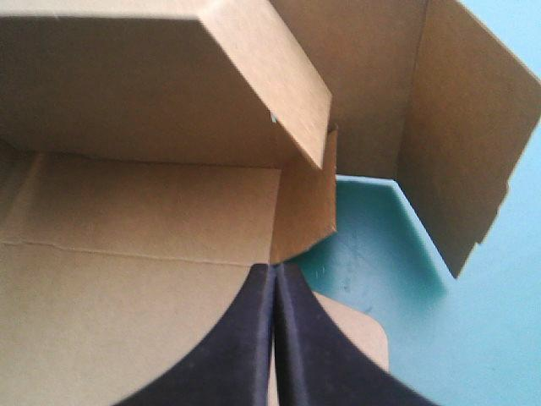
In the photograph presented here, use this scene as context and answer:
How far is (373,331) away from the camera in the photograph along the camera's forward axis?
30.5cm

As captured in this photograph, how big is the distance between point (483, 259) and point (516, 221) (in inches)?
1.79

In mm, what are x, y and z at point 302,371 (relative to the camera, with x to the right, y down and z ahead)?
(5, 31, 69)

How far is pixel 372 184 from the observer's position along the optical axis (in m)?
0.38

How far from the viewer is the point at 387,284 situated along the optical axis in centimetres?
32.4

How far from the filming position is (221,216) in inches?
14.49

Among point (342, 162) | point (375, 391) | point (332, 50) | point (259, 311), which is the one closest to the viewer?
point (375, 391)

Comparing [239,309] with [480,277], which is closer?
[239,309]

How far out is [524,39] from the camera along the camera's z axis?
43.8cm

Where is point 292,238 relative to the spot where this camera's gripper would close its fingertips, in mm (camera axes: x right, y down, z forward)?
(16, 12, 206)

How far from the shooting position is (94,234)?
0.37 meters

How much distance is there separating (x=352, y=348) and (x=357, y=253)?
271mm

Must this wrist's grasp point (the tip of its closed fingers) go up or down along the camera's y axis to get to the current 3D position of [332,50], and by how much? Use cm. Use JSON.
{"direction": "up", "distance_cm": 11.8}

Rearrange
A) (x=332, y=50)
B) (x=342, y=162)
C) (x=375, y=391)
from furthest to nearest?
(x=342, y=162), (x=332, y=50), (x=375, y=391)

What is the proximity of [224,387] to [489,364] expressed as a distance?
287mm

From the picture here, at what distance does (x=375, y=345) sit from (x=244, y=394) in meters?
0.27

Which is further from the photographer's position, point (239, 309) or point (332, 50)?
point (332, 50)

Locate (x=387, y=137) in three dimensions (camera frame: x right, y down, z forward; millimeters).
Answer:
(94, -37, 334)

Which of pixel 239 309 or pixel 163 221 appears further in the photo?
pixel 163 221

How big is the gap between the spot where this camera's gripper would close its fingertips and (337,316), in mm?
209

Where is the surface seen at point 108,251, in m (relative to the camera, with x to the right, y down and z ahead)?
(-0.139, 0.059, 0.364)

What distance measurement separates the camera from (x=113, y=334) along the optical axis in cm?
32.6

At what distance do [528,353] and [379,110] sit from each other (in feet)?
0.64

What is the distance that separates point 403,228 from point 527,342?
0.11 meters

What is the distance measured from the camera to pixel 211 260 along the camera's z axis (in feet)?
1.14

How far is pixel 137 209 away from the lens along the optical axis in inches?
15.00

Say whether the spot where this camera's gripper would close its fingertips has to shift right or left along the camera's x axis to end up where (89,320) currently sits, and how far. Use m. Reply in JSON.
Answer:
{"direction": "left", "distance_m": 0.144}
